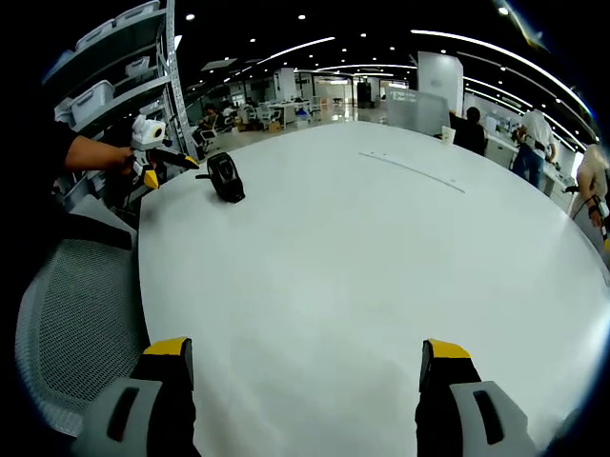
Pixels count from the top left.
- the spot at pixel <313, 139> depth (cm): 61.3
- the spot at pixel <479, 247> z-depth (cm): 21.4
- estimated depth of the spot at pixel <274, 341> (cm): 16.4
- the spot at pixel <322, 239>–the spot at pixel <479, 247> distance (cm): 23.5
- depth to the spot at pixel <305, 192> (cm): 34.5
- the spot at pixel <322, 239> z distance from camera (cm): 25.5
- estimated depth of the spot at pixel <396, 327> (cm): 16.1
